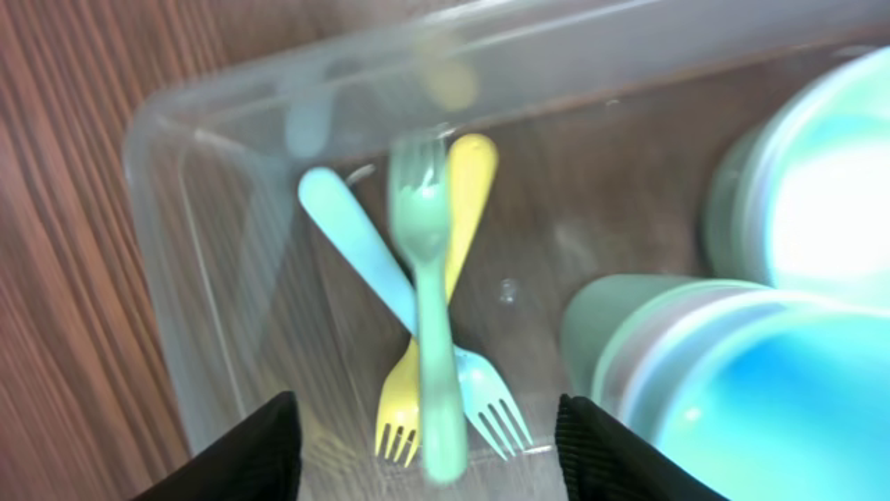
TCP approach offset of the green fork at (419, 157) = 5 inches.
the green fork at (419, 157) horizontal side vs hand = Left.
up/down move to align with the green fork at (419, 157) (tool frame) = Up: 1 inch.
